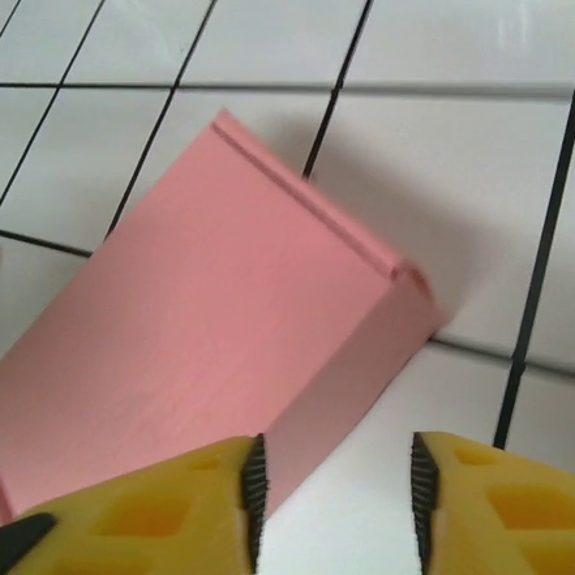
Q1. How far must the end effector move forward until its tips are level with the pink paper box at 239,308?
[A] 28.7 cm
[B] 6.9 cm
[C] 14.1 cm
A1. B

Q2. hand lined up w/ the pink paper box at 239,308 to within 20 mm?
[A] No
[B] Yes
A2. A

